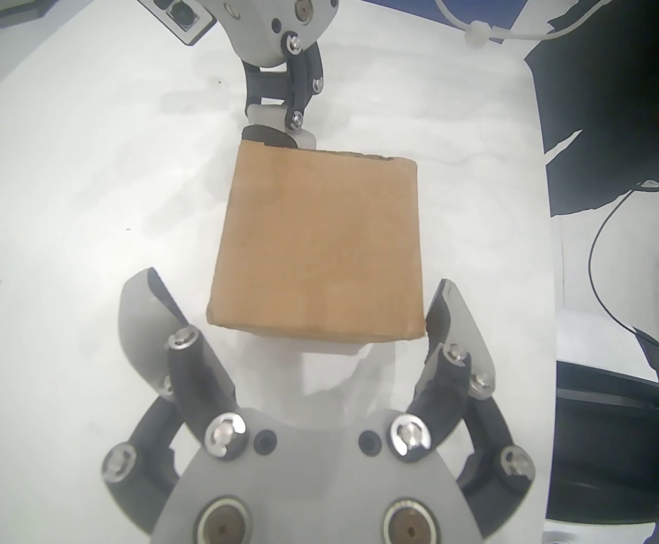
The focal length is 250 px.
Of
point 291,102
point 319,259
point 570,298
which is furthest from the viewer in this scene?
point 570,298

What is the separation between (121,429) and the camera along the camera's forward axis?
0.14 meters

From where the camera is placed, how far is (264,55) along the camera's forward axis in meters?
0.12

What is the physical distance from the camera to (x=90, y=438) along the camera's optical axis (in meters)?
0.14

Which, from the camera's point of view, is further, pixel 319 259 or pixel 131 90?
pixel 131 90

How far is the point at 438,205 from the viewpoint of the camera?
0.21 meters

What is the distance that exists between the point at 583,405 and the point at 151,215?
76.8 cm

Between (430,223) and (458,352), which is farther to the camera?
(430,223)

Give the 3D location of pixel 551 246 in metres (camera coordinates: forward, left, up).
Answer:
(0.204, -0.202, 0.022)

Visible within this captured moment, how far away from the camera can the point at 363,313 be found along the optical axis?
10.0 cm

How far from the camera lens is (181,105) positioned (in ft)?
0.72

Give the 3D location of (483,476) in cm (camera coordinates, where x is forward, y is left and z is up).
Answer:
(6.4, -4.5, -5.7)

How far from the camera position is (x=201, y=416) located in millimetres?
65

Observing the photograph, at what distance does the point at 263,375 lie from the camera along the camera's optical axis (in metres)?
0.15

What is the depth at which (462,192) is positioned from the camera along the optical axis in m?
0.21

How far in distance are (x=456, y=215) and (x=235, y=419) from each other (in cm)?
21.6

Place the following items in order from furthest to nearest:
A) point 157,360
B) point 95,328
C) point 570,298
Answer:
point 570,298 → point 95,328 → point 157,360

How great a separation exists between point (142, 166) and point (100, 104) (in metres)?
0.10

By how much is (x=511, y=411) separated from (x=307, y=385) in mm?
139

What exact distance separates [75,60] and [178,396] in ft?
1.29

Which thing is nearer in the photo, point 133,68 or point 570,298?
point 133,68

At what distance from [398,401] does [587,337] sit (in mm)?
684

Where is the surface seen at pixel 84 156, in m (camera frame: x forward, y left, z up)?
(0.197, 0.201, 0.099)
